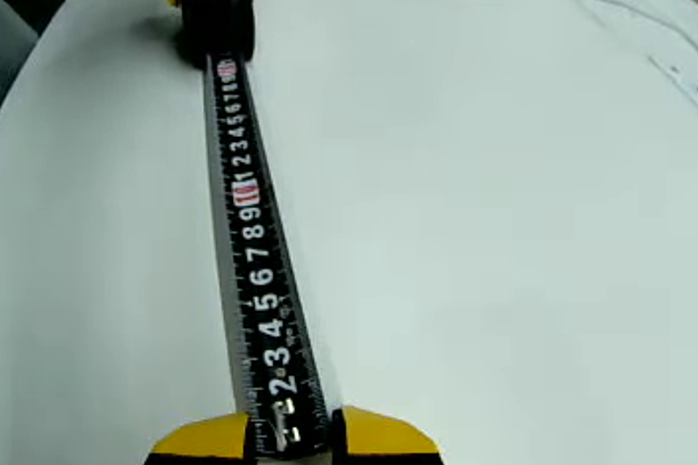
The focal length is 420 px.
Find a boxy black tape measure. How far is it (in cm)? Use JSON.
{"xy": [271, 349], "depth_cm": 13.3}
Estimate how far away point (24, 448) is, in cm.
11.3
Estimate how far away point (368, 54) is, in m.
0.246
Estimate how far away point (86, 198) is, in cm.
18.7
